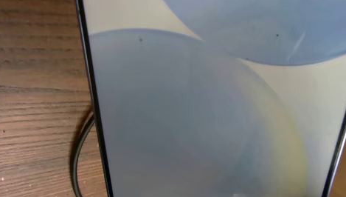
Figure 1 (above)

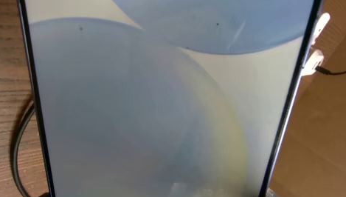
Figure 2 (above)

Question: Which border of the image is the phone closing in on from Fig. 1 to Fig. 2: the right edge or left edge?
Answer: Left edge

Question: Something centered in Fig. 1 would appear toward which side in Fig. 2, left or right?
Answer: Left

